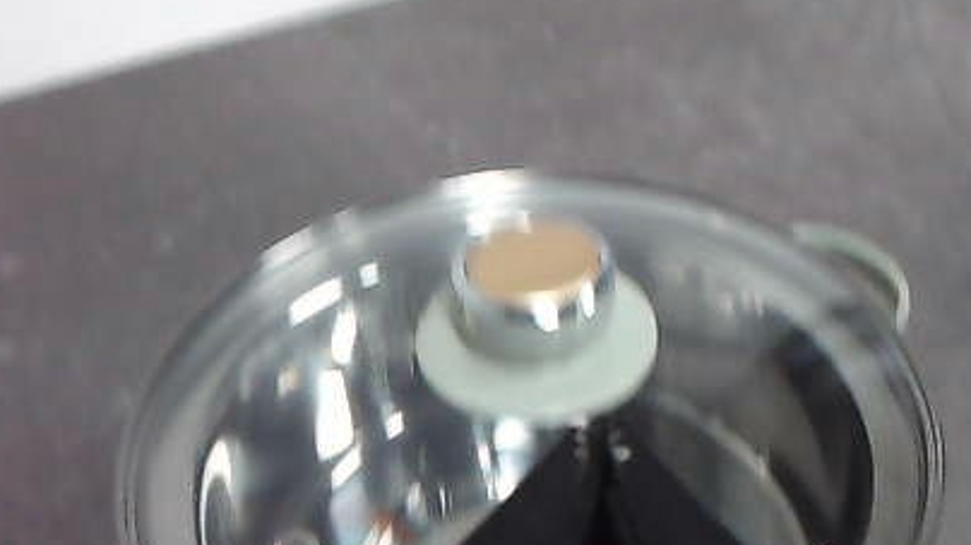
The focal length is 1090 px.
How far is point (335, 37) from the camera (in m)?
0.81
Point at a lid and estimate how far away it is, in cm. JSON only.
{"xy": [371, 390], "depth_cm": 39.5}
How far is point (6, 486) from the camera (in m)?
0.49
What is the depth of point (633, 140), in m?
0.69
